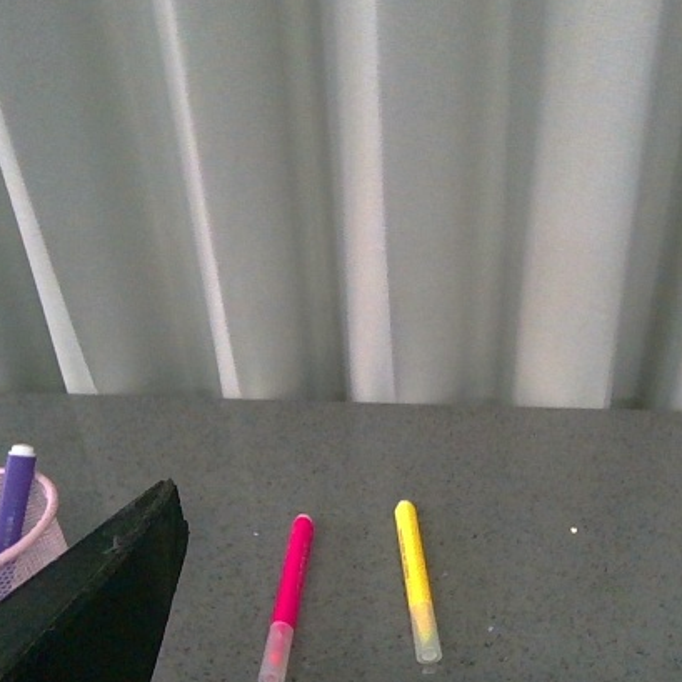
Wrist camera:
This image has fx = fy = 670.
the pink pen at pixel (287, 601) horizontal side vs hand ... left
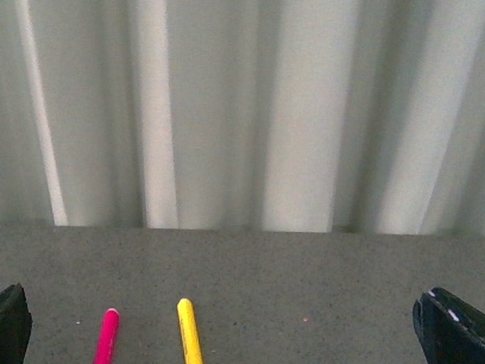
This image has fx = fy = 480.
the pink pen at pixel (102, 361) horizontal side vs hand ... left
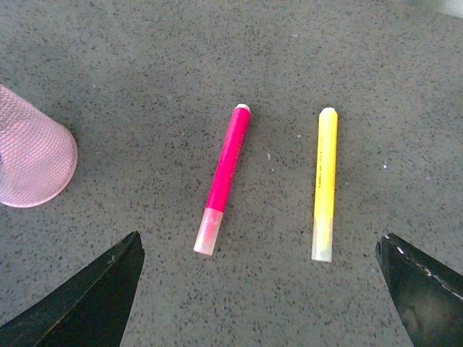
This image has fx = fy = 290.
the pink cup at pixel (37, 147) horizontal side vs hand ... left
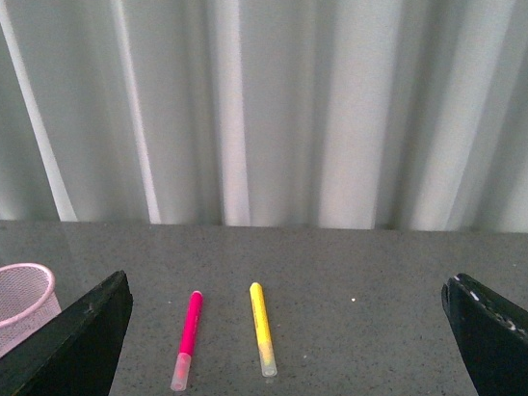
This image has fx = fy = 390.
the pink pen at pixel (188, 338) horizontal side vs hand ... left
